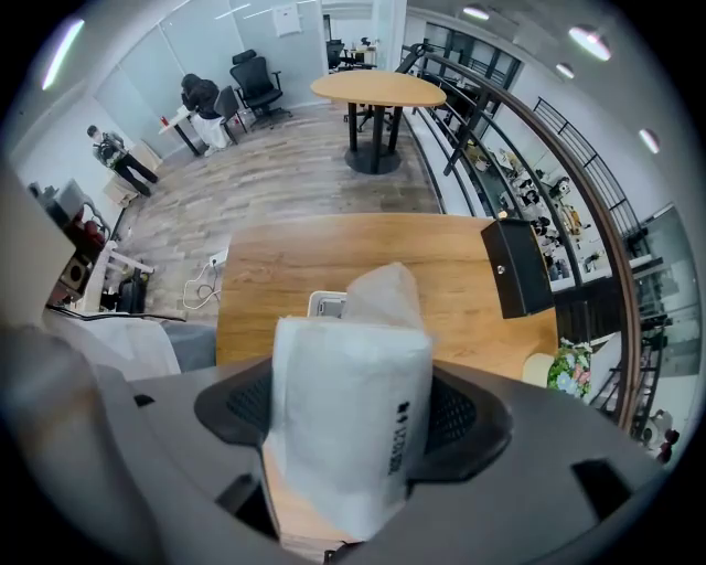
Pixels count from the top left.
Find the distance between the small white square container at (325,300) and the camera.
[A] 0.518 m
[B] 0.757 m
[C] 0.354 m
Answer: C
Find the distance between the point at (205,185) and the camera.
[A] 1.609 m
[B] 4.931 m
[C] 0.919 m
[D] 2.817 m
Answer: A
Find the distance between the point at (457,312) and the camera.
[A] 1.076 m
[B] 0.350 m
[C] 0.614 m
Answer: B
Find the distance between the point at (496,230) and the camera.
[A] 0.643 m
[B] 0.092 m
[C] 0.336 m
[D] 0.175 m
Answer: C
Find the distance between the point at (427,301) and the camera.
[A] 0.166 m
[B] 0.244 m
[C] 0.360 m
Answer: C
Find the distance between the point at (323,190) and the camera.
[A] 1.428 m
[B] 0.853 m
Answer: A
